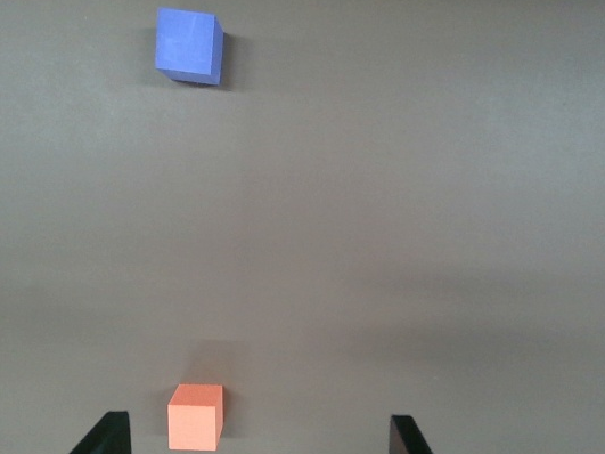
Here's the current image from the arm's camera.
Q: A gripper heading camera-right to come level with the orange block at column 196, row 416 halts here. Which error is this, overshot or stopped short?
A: Overshot.
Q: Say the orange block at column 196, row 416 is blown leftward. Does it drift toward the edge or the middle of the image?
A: The edge.
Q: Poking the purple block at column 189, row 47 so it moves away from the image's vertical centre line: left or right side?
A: Right.
